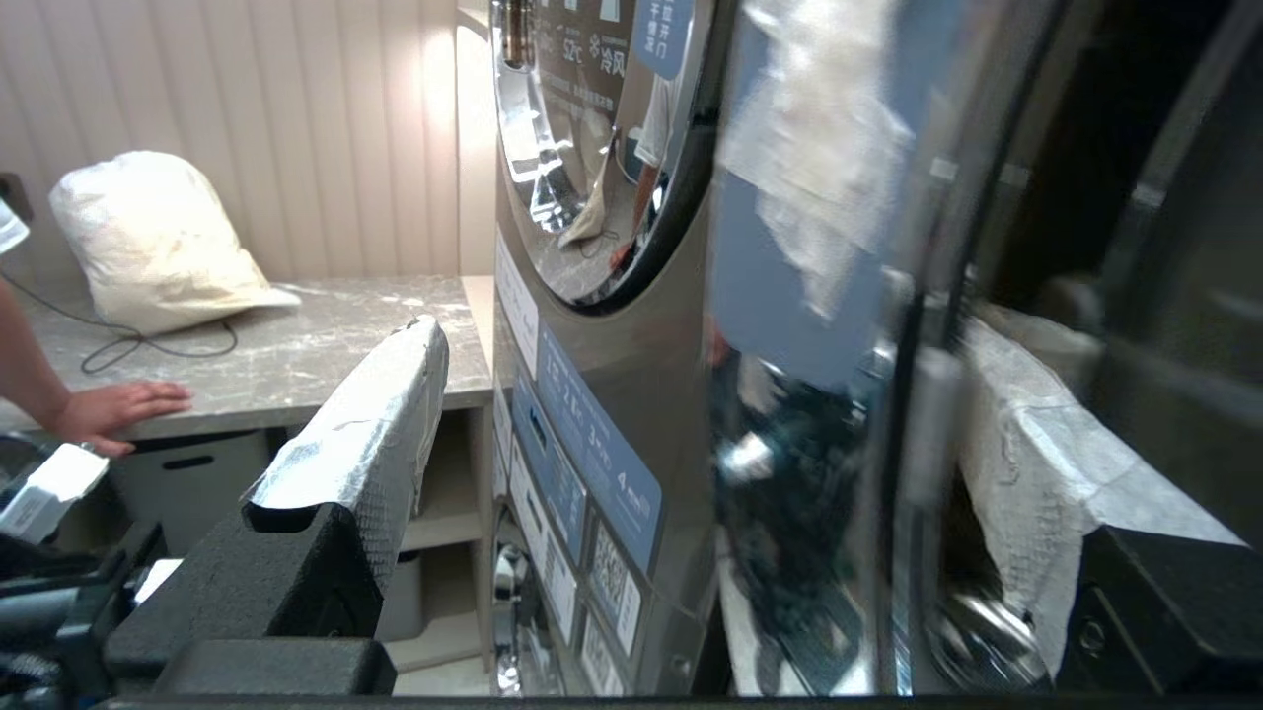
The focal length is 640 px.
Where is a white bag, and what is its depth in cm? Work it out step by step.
Position in the image: (159, 237)
Edge pixels: (130, 152), (205, 323)
Size in the image = √((205 − 130)² + (323 − 152)²) = 187 px
True size ≈ 34.3 cm
Depth = focal length × true size / size in the image = 640 × 34.3 / 187 = 117.4 cm
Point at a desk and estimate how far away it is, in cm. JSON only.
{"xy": [297, 366], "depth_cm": 118.4}
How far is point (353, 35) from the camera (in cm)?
130.8
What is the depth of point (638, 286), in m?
0.482
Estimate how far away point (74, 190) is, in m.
1.127
